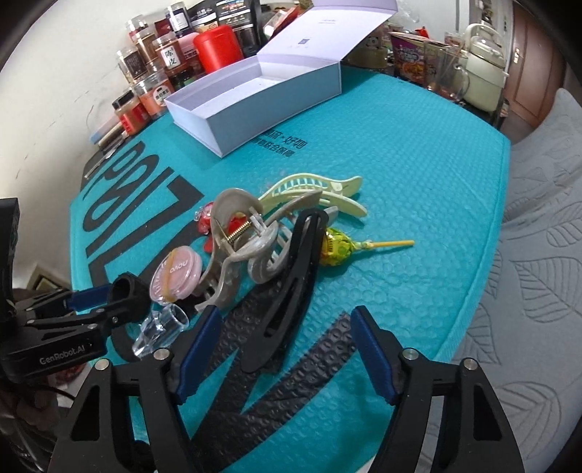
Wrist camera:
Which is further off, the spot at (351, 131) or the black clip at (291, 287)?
The spot at (351, 131).
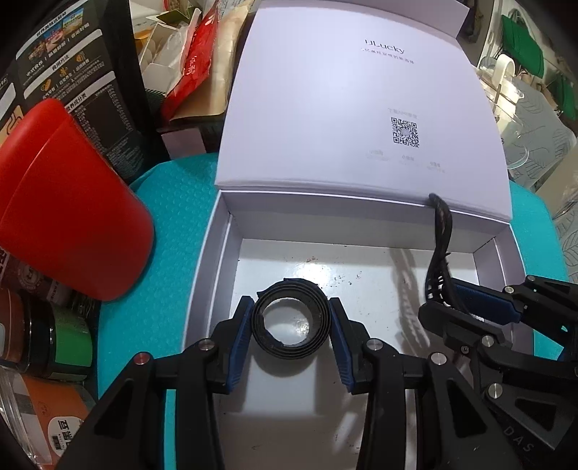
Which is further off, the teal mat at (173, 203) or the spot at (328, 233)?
The teal mat at (173, 203).
